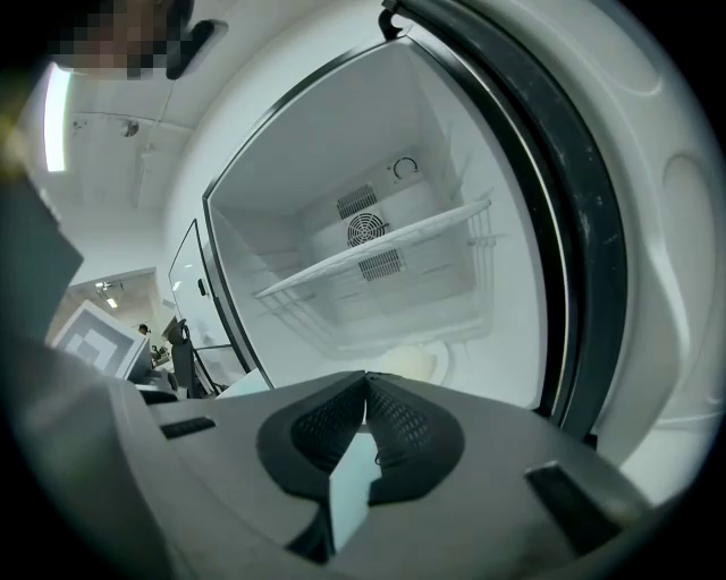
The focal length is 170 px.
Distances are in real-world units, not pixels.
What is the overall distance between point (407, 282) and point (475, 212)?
8.02 inches

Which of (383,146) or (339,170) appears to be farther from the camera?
(339,170)

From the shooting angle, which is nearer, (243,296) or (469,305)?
(243,296)

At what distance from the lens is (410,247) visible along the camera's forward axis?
1.040ft

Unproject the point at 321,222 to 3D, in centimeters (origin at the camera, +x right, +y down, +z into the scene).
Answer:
(-9.7, -14.7, 37.2)

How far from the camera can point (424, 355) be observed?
236 mm

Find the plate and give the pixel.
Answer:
(416, 364)

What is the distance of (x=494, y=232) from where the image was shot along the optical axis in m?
0.141

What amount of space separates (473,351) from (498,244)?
188 mm

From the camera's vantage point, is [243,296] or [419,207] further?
[419,207]

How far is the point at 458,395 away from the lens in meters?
0.067

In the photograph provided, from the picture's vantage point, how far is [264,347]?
0.257 m

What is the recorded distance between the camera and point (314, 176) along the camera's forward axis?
28.2 cm

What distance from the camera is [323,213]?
0.365 m

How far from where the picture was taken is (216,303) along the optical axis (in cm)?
87.5

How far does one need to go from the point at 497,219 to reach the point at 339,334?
390 millimetres

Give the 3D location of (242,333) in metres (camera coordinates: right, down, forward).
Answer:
(-0.205, 0.079, 0.249)

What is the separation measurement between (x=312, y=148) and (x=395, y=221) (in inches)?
7.48
